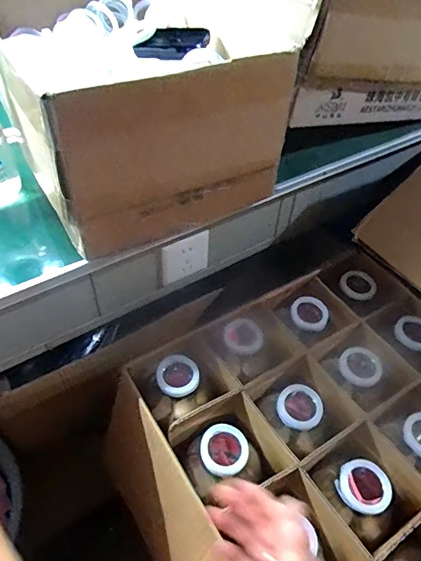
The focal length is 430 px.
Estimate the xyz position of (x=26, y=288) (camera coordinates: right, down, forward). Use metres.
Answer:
(-0.211, 0.009, 0.489)

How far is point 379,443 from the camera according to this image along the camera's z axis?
0.565 m

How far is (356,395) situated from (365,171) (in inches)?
15.50

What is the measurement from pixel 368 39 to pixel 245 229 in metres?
0.318

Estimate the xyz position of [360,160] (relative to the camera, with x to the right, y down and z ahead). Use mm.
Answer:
(253, -204, 732)

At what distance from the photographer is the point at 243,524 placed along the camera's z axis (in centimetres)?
37.4

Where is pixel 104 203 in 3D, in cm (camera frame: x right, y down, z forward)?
(-11.5, -8.4, 45.9)

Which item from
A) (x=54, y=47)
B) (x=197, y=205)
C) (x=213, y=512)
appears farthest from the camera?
(x=54, y=47)

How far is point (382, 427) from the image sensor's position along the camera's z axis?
0.609 m

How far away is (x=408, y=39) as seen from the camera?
64.0cm

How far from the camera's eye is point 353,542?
49.1cm

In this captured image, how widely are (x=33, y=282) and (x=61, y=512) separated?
50.4 centimetres

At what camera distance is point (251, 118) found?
1.580 ft

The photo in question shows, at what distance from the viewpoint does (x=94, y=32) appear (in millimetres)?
635

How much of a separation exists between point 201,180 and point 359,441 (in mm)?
389

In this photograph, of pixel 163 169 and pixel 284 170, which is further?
pixel 284 170

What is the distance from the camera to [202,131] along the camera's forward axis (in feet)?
1.504

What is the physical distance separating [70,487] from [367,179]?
790 mm

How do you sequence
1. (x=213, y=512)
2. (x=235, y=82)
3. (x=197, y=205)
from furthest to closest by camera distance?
(x=197, y=205) > (x=235, y=82) > (x=213, y=512)

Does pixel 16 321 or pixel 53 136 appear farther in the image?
pixel 16 321

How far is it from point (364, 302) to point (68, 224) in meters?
0.479

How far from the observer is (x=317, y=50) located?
0.545 metres
